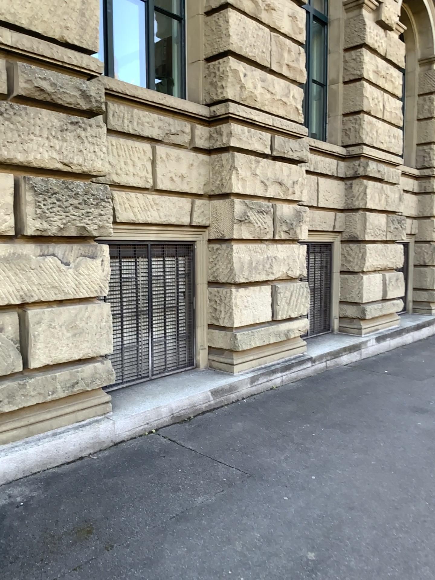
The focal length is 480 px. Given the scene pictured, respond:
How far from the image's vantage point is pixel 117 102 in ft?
15.0

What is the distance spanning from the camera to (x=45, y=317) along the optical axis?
373cm

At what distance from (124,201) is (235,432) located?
241cm

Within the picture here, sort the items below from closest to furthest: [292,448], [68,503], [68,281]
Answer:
[68,503], [68,281], [292,448]

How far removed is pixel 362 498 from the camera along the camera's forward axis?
3.29 metres

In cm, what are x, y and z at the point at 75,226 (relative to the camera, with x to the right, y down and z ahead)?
(-113, -45, 381)

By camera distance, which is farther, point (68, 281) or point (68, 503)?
point (68, 281)

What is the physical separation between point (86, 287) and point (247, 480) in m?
1.97

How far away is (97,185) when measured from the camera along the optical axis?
13.2 feet

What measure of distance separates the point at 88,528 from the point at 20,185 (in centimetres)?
241

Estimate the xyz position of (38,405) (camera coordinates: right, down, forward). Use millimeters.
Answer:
(-1376, 942, 3709)

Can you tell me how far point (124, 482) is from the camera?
11.3 feet

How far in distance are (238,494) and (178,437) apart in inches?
41.2

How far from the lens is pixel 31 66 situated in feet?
11.8

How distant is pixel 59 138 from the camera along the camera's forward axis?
3.70m

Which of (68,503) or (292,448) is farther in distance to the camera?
(292,448)

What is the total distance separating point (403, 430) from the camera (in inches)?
176

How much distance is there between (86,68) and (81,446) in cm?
304

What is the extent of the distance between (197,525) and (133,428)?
1390 mm

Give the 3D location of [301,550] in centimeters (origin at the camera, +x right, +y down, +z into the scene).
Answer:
(48, 151, 272)

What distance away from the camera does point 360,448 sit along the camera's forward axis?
4094 millimetres

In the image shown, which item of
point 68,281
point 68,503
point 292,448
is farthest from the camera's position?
point 292,448
